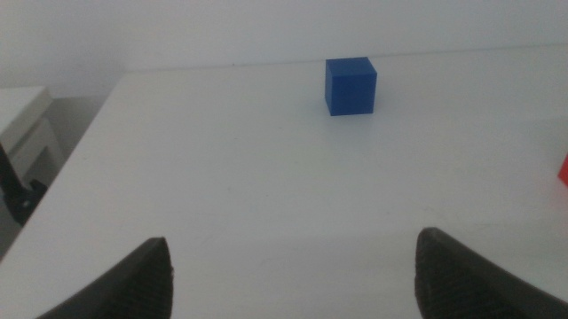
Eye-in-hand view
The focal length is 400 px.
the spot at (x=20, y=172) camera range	52.5 cm
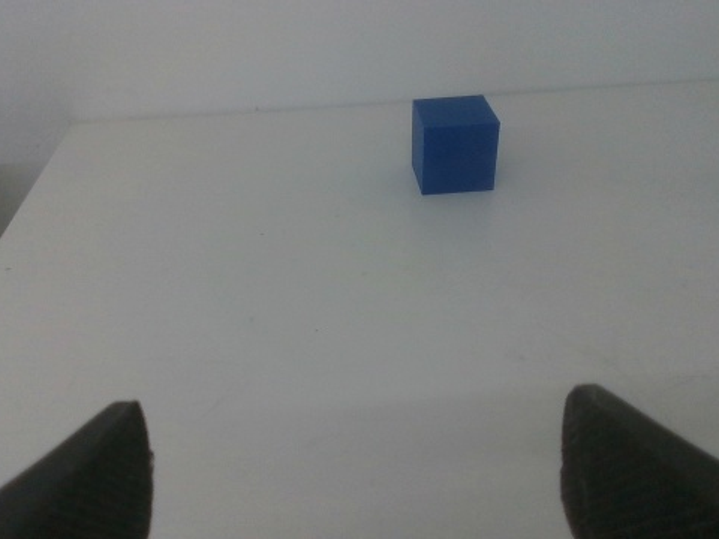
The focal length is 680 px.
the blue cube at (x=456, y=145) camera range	44.6 cm
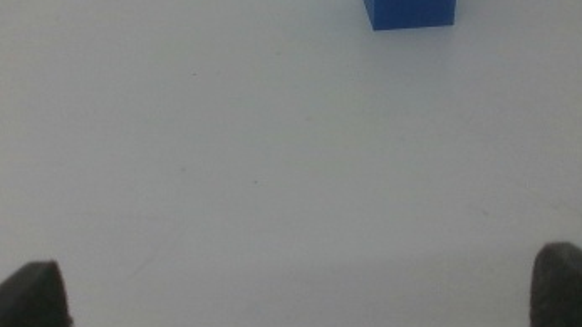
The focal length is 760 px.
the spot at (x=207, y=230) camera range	33.8 cm
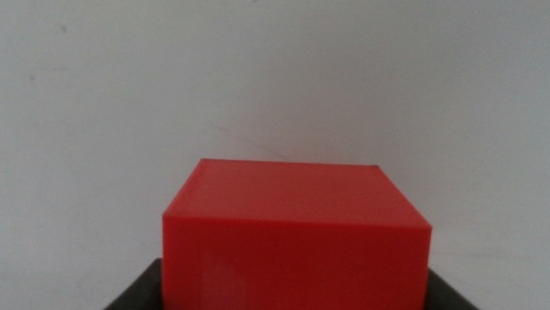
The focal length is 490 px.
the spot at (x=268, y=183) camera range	12.6 cm
